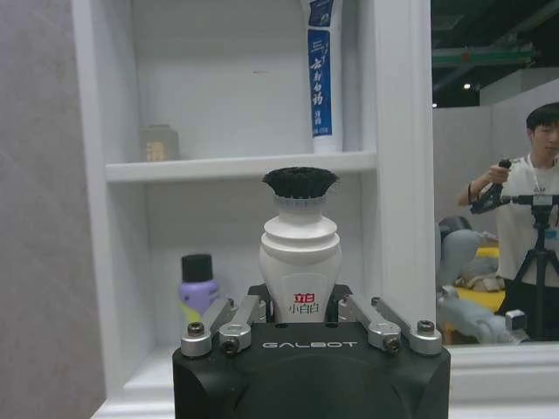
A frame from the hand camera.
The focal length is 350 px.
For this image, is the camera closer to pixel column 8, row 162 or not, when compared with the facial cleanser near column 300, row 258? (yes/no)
no
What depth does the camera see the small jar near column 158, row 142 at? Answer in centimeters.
35.1
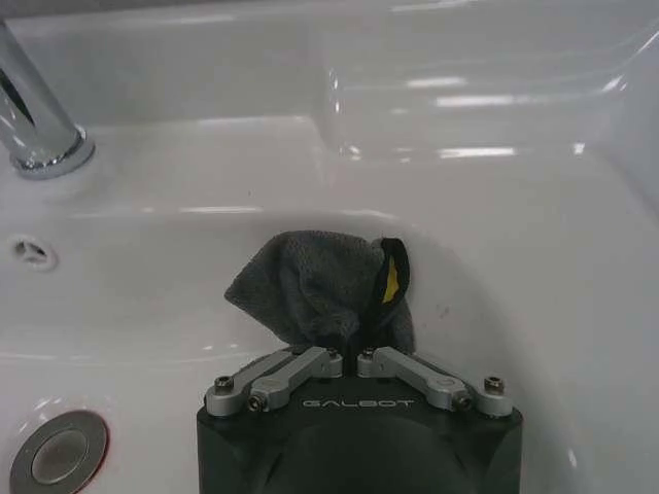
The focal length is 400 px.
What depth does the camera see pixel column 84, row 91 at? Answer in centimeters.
27.2
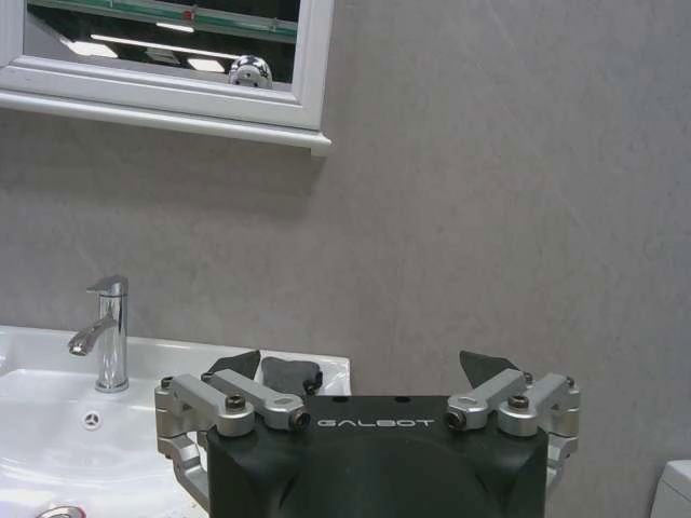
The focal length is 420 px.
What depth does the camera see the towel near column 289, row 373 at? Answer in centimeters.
70.5
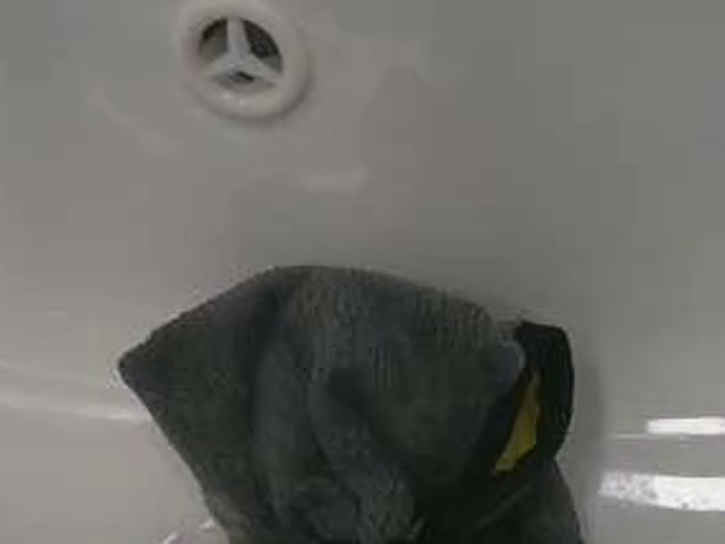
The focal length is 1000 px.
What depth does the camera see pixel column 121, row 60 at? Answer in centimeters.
21.0
